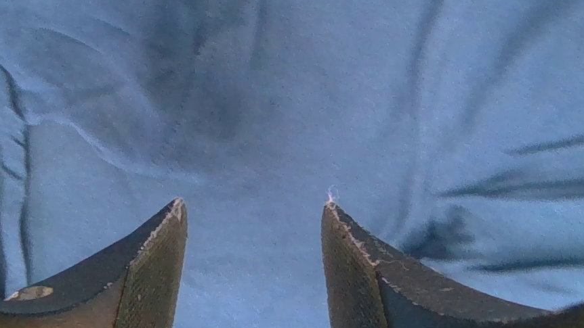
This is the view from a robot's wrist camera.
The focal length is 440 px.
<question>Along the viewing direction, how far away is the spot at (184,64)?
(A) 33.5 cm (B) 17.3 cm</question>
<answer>B</answer>
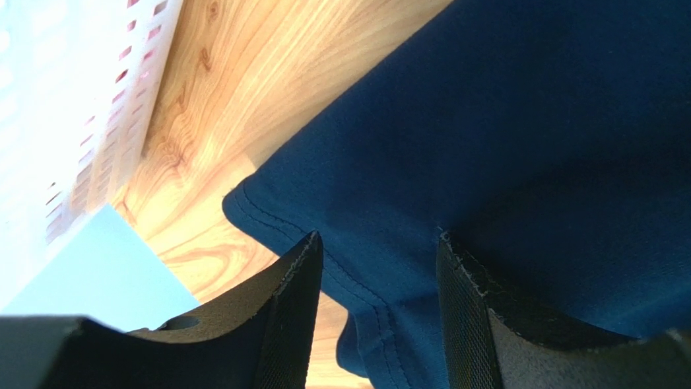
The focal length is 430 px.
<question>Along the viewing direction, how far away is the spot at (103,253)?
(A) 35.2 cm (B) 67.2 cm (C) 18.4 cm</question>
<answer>A</answer>
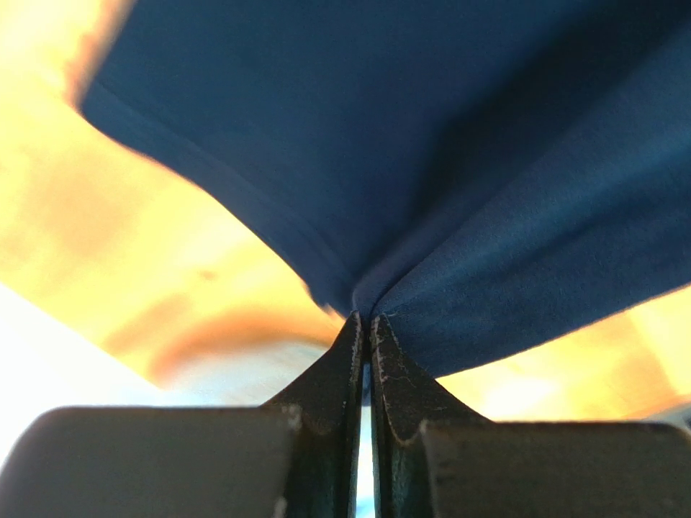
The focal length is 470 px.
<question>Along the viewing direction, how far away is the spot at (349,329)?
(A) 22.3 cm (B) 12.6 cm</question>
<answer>B</answer>
